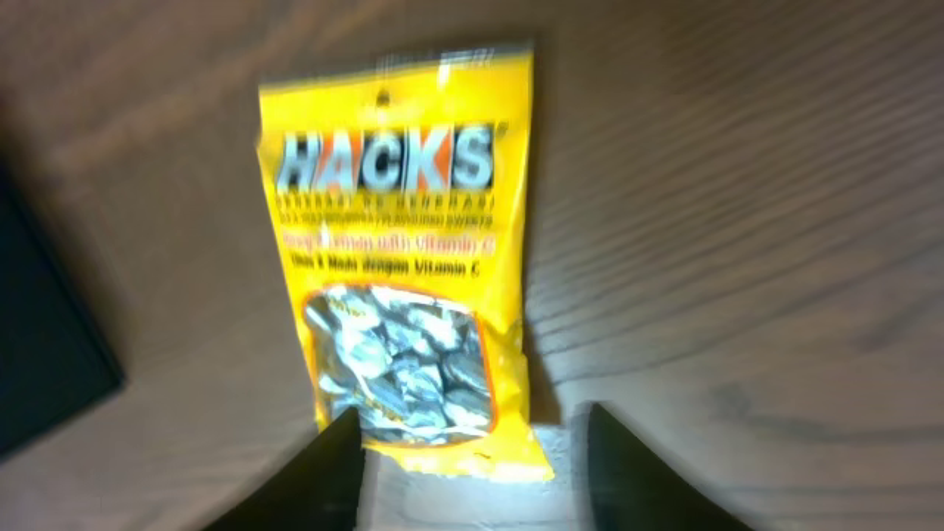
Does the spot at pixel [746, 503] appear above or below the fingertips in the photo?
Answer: In the photo, the spot at pixel [746, 503] is below the fingertips.
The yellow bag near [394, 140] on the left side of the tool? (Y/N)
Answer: Y.
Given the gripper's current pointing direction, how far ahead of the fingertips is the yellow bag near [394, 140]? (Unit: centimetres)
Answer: The yellow bag near [394, 140] is 10.3 cm ahead.
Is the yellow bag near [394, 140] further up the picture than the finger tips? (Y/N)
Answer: Y.
